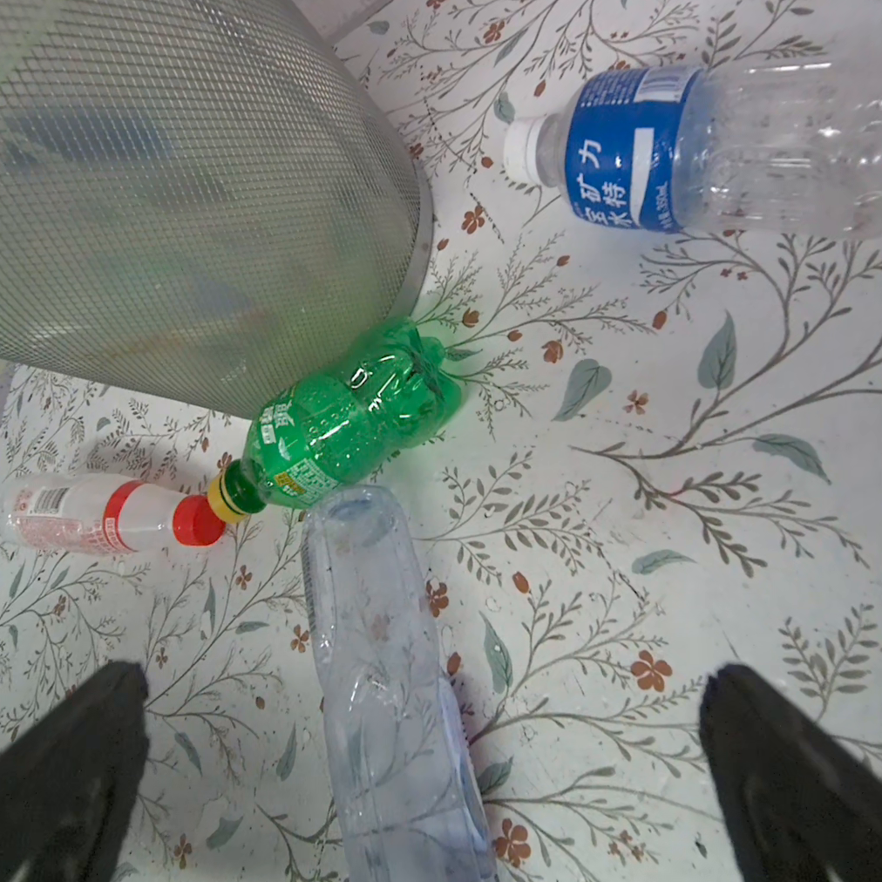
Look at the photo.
What is the up/down distance the TCP must travel in the tool frame to align with the blue-labelled bottle at (745, 145)? In centimetres, please. Format: JSON Count up as positive.
Answer:
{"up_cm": 6.0}
what's the forward distance to the blue-labelled bottle at (745, 145) from the fingertips along the approach axis
In centimetres, please. Format: JSON
Answer:
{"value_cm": 17.3}
The green bottle at (374, 406) is to the right of the end effector, true? Format: JSON
Answer:
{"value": false}
What's the camera depth reading for the green bottle at (374, 406)? In centimetres, please. Format: JSON
Answer:
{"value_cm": 29.3}
Identify whether the blue-labelled bottle at (745, 145) is left or right of the gripper in the image. Format: JSON
Answer:
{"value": "right"}
